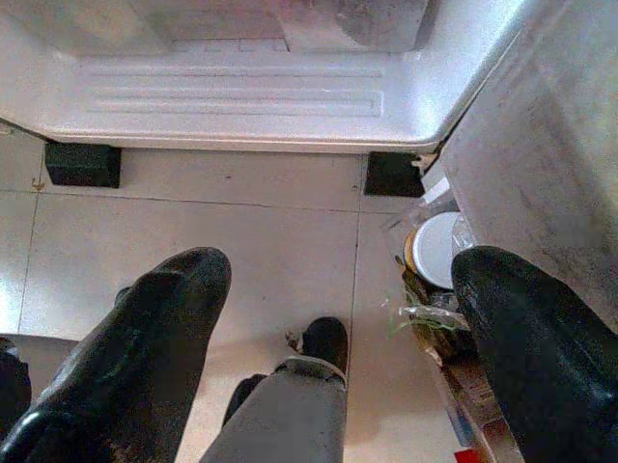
Say the depth of the spot at pixel (156,123).
0.565 m
distance camera the spot at pixel (463,309)
0.101 m
the depth at the spot at pixel (294,291)?
0.624 m
closer one? the spot at pixel (28,252) / the spot at pixel (383,80)
The spot at pixel (383,80)
Need depth of the spot at pixel (285,132) from the camera.
0.542 m
